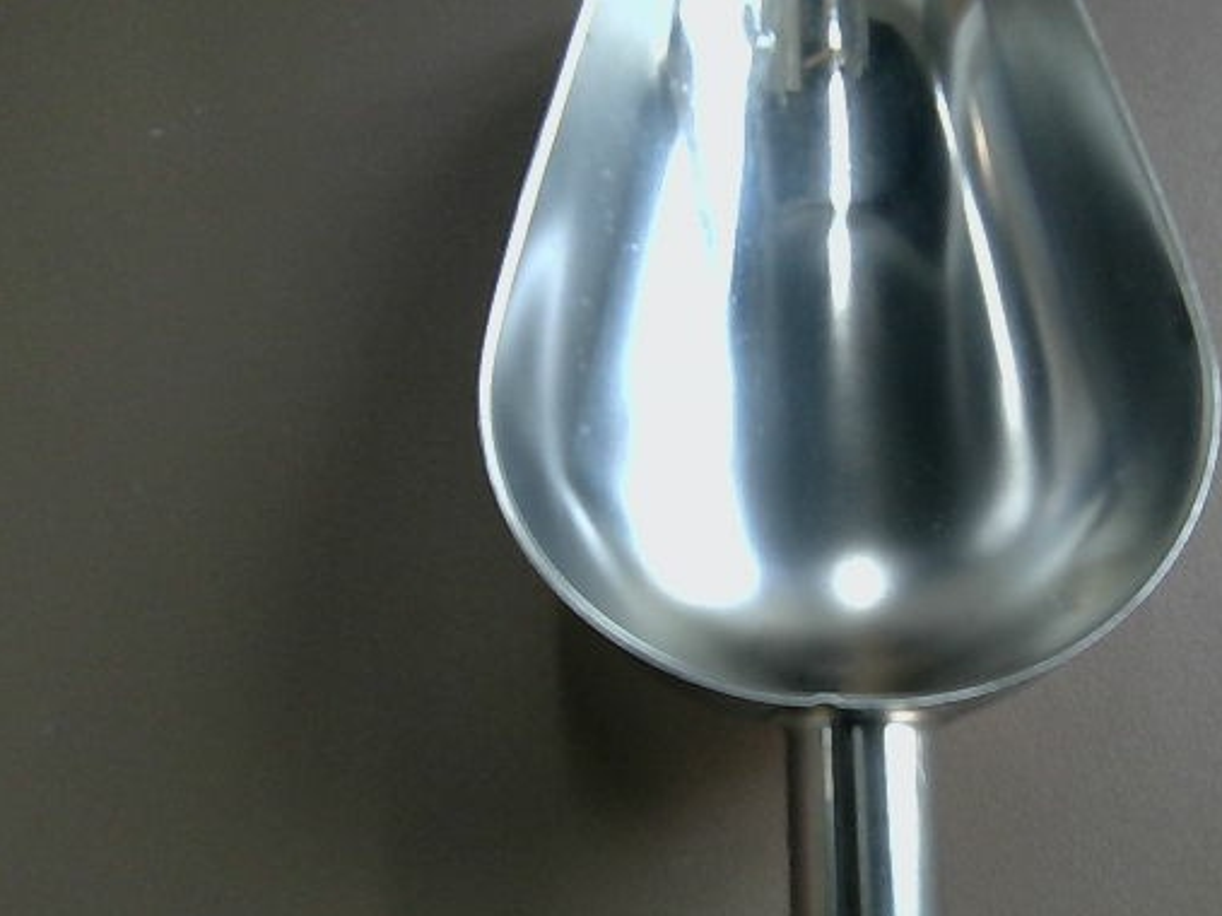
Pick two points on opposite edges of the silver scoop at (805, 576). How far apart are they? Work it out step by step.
Physical size ≈ 7.5 cm
Edge pixels: (545, 576), (1160, 576)
Apparent size = 1160 - 545 = 615 px
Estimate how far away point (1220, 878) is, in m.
0.176
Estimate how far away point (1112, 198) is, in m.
0.165
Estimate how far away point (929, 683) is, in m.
0.140
